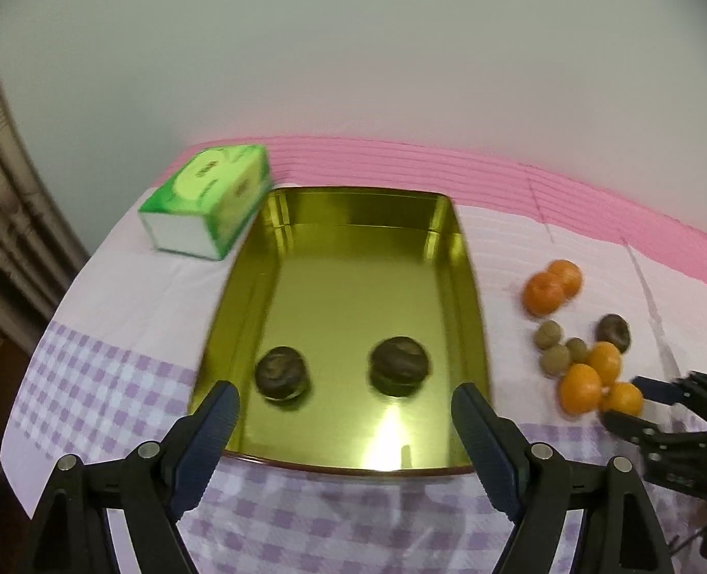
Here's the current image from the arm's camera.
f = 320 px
- camera-to-gold tin at column 359, row 291 distance: 27.9 cm
- depth to the spot at column 394, row 102: 40.5 cm
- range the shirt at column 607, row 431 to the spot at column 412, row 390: shirt not found
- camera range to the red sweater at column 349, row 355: not in this picture
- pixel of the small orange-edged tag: no small orange-edged tag in view
